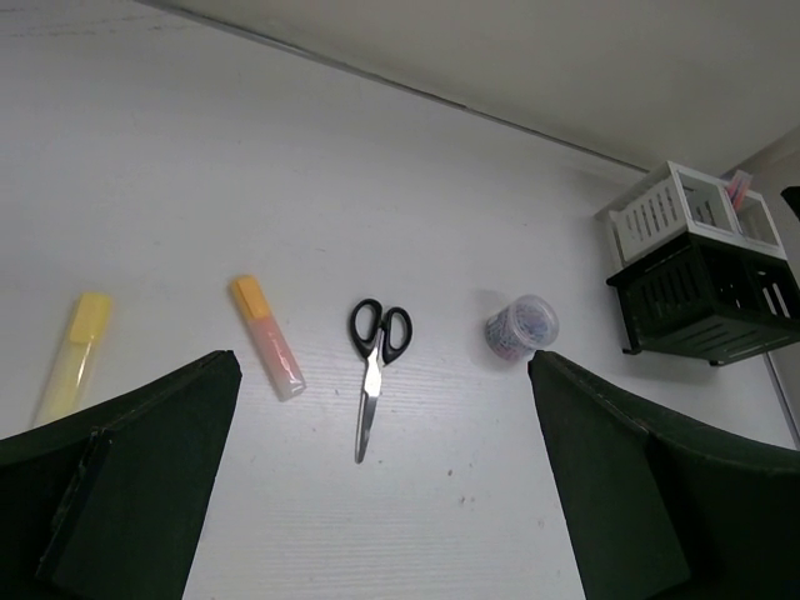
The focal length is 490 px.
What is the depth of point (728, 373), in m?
0.694
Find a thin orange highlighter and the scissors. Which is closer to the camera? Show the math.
Thin orange highlighter: at (279, 361), depth ≈ 42.4 cm
Scissors: at (376, 349), depth ≈ 47.5 cm
Comparison: 42.4 < 47.5
Answer: thin orange highlighter
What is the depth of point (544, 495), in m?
0.490
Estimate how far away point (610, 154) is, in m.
0.820
